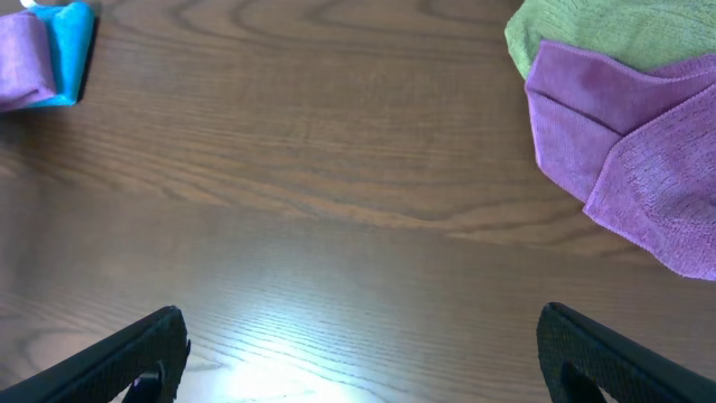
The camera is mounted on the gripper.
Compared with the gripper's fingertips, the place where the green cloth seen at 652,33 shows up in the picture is higher.
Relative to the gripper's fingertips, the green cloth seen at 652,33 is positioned 10.1 inches right, 2.9 inches up and 10.8 inches forward.
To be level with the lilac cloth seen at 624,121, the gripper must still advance 10.3 inches.
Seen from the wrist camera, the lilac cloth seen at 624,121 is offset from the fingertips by 9.7 inches right.
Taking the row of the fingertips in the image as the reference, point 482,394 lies below it.
